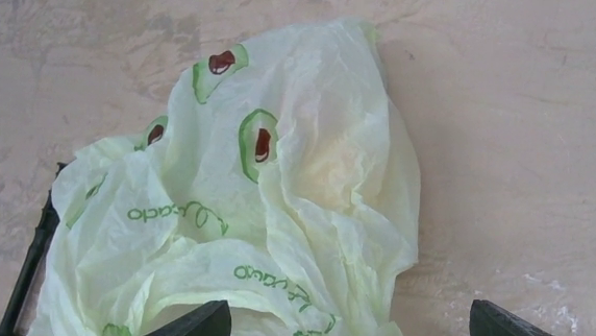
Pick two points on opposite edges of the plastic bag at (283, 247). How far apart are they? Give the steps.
Real span ≈ 24.6 cm
Edges: (52, 241), (417, 251)
Span in pixels = √((417 − 52)² + (251 − 241)²) = 365 px
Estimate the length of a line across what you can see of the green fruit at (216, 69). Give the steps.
Real span ≈ 4.8 cm
Edges: (194, 89), (242, 46)
Span in pixels = √((242 − 194)² + (89 − 46)²) = 64 px
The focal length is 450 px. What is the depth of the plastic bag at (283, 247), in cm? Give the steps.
Depth = focal length × real span / span in pixels = 450 × 24.6 / 365 = 30.3 cm
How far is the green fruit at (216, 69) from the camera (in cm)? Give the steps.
Depth = focal length × real span / span in pixels = 450 × 4.8 / 64 = 33.8 cm
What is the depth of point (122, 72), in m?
0.487
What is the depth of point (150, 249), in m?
0.310
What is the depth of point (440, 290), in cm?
34.2
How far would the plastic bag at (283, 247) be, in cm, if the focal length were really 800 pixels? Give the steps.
Depth = focal length × real span / span in pixels = 800 × 24.6 / 365 = 53.9 cm
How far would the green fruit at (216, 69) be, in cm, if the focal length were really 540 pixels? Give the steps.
Depth = focal length × real span / span in pixels = 540 × 4.8 / 64 = 40.5 cm
